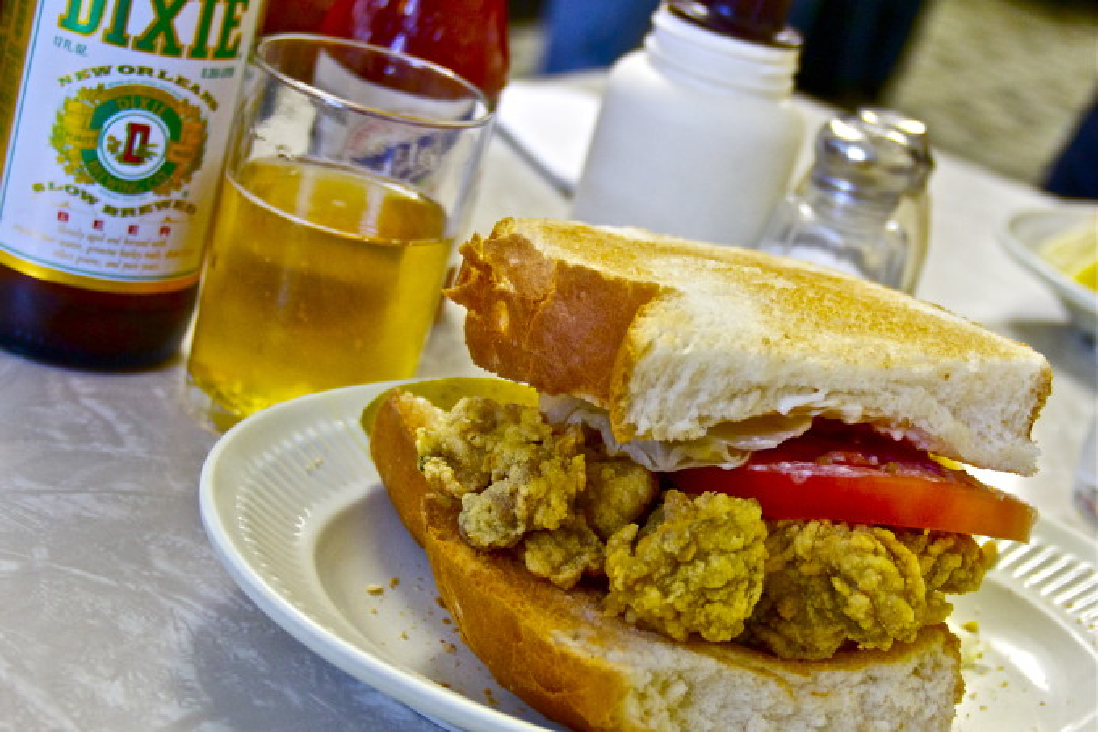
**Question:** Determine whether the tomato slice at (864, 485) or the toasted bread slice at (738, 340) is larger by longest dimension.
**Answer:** The toasted bread slice

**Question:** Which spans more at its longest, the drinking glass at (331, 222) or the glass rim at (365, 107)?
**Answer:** The drinking glass

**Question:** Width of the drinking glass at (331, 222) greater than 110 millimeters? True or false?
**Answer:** False

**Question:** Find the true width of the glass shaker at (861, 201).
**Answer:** 44 millimeters

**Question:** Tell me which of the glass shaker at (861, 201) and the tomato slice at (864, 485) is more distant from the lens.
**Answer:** The glass shaker

